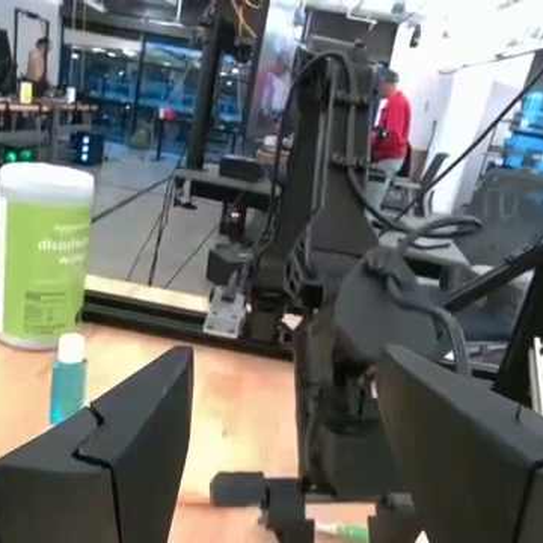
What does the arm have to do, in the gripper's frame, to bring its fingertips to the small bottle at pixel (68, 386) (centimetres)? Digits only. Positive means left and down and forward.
+17.3, +20.3, +30.5

